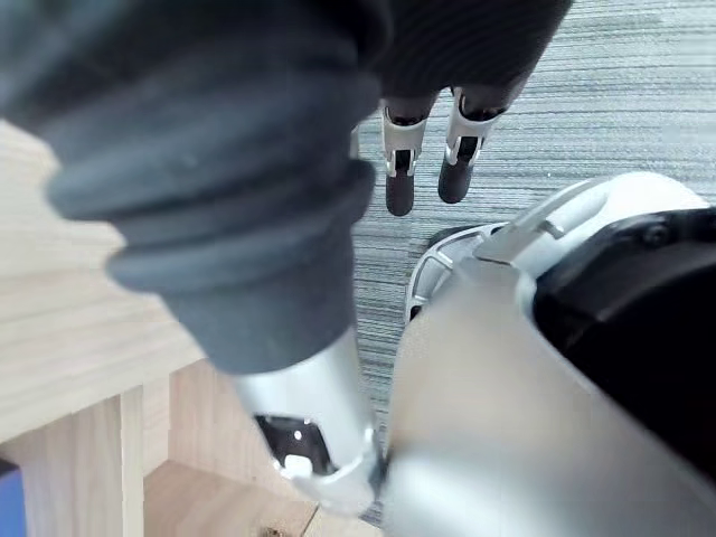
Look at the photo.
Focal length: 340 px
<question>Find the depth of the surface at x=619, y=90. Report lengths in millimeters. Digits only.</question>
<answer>495</answer>
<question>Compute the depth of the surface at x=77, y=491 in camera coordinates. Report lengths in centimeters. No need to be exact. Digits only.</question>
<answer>26</answer>
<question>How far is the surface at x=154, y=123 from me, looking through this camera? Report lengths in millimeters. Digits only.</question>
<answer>42</answer>
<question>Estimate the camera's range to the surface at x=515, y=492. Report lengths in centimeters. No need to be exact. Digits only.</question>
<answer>8</answer>
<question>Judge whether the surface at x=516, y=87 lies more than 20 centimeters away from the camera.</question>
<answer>No</answer>
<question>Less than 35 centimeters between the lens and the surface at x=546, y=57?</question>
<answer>No</answer>
